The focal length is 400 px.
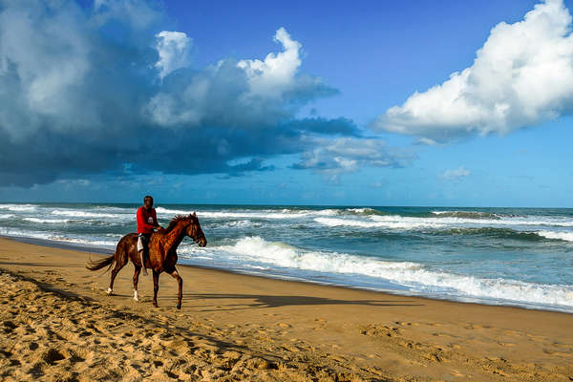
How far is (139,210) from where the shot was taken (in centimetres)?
742

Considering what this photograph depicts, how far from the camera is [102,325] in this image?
17.5ft

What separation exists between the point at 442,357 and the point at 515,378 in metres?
0.81

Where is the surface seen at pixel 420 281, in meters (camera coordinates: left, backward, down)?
(-3.92, -11.66, 2.64)

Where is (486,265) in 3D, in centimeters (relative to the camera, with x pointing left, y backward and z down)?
(-701, -1396, 263)

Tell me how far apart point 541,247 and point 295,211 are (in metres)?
44.2

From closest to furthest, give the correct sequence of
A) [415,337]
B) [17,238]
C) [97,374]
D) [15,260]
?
1. [97,374]
2. [415,337]
3. [15,260]
4. [17,238]

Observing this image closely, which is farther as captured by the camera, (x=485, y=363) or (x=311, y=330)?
(x=311, y=330)

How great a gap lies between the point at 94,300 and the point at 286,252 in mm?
10691

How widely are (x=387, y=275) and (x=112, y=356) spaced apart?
986 centimetres

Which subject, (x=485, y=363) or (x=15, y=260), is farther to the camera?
(x=15, y=260)

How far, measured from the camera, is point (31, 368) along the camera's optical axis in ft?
12.3

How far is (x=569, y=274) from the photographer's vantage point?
12367mm

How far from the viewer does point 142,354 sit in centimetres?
422

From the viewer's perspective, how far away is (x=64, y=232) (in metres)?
27.3

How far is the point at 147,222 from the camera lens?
24.5 ft

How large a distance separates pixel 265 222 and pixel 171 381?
34.0 meters

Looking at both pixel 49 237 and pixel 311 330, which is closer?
pixel 311 330

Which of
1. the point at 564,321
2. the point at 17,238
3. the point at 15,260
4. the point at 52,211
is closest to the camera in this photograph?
the point at 564,321

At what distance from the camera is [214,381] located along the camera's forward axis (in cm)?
363

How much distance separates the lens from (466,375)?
448 cm

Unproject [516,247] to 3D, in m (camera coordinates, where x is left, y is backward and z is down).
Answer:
(-11.38, -19.75, 2.82)

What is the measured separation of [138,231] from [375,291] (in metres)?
5.86
